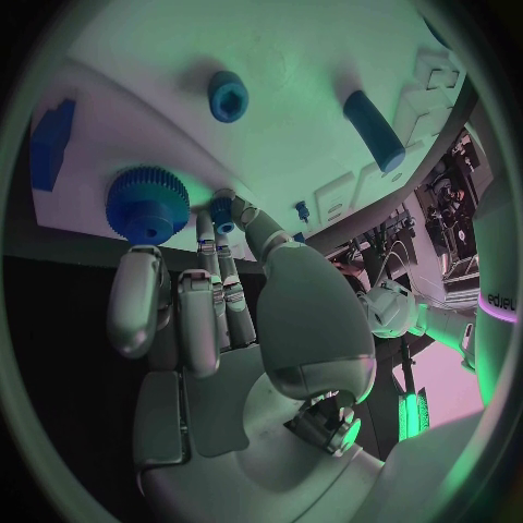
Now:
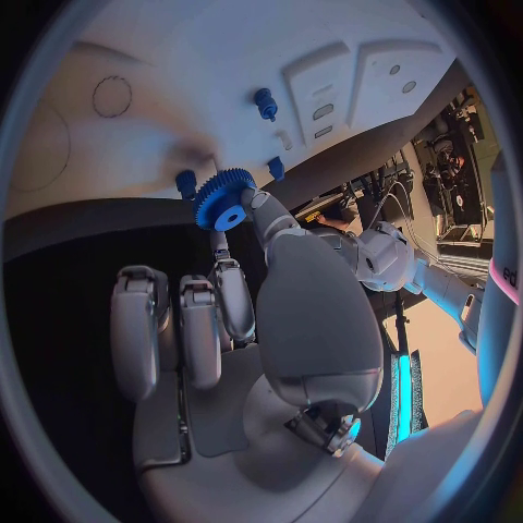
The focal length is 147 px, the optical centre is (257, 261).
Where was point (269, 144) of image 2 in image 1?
[297, 226]
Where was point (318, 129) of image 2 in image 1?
[331, 216]
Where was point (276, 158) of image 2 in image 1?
[299, 233]
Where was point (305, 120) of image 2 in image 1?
[323, 213]
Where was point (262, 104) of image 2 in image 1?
[300, 211]
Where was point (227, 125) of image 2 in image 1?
[276, 219]
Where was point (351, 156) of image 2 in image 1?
[355, 222]
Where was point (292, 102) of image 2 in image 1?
[317, 206]
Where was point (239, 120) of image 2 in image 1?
[283, 216]
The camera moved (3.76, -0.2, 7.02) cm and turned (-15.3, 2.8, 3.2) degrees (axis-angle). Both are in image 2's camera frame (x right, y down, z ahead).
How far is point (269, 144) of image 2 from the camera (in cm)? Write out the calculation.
In image 1: (297, 226)
Lens distortion: too large to triangulate
Depth by eye ≈ 15.3 cm
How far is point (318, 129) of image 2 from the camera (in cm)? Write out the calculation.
In image 1: (331, 216)
Lens distortion: too large to triangulate
Depth by eye ≈ 13.7 cm
